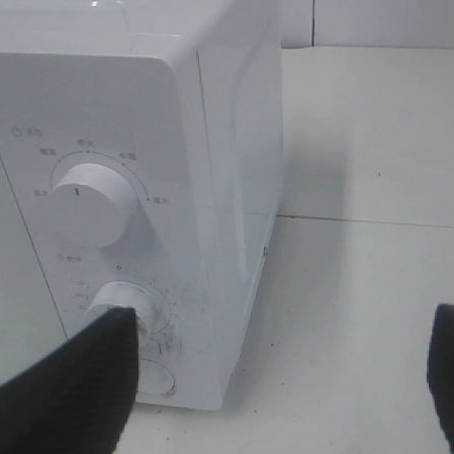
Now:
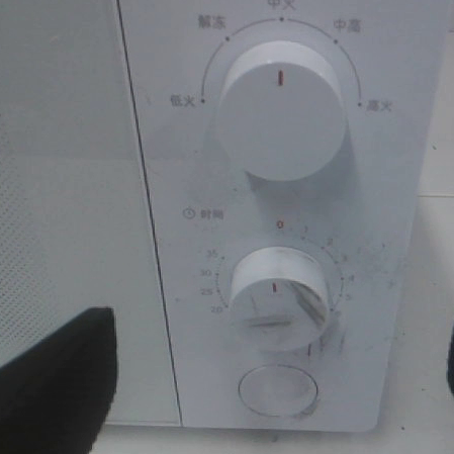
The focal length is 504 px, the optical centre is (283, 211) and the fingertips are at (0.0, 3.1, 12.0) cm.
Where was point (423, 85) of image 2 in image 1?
[184, 187]
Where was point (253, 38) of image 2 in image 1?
[73, 161]
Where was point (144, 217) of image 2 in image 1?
[33, 258]
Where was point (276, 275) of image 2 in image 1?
[109, 302]
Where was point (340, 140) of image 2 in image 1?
[122, 226]
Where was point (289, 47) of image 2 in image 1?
[92, 169]
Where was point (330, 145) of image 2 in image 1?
[116, 229]
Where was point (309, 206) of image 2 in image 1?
[134, 257]
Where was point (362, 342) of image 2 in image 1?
[194, 346]
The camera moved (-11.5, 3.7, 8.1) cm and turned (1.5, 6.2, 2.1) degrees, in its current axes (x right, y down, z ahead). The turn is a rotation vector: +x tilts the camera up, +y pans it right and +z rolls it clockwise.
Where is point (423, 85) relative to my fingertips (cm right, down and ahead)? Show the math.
Match in image 1: (184, 187)
Lens distortion: small
Without the rotation = (184, 187) rotated by (-1.5, -6.2, -2.1) degrees = (125, 204)
Shift in x = 125 - 423 = -298 px
Pixels from centre = 125 - 283 = -158 px
Depth = (focal length * move right - pixels from centre * move ahead) / shift = (504 * (-11.5) - (-158) * 8.1) / (-298) = (-5796 - (-1279.8)) / (-298) = -4516.2 / (-298) = 15.2 cm
Right of the camera = (x - centre x) * depth / focal length = (423 - 283) * 15.2 / 504 = 4.2 cm
Down from the camera = (y - centre y) * depth / focal length = (85 - 211) * 15.2 / 504 = -3.8 cm
Offset = (right, down, depth) - fingertips = (4.2, -3.8, 15.2) - (0.0, 3.1, 12.0) = (4.2, -6.9, 3.2) cm
If I closed now, would that point be between the fingertips? no
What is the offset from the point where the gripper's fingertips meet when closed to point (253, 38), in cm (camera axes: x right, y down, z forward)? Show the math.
Match in image 1: (73, 161)
Lens distortion: small
Without the rotation = (73, 161) rotated by (-1.5, -6.2, -2.1) degrees = (5, 181)
Shift in x = 5 - 253 = -248 px
Pixels from centre = 5 - 283 = -278 px
Depth = (focal length * move right - pixels from centre * move ahead) / shift = (504 * (-11.5) - (-278) * 8.1) / (-248) = (-5796 - (-2251.8)) / (-248) = -3544.2 / (-248) = 14.3 cm
Right of the camera = (x - centre x) * depth / focal length = (253 - 283) * 14.3 / 504 = -0.9 cm
Down from the camera = (y - centre y) * depth / focal length = (38 - 211) * 14.3 / 504 = -4.9 cm
Offset = (right, down, depth) - fingertips = (-0.9, -4.9, 14.3) - (0.0, 3.1, 12.0) = (-0.9, -8.0, 2.3) cm
If I closed now, would that point be between the fingertips? no
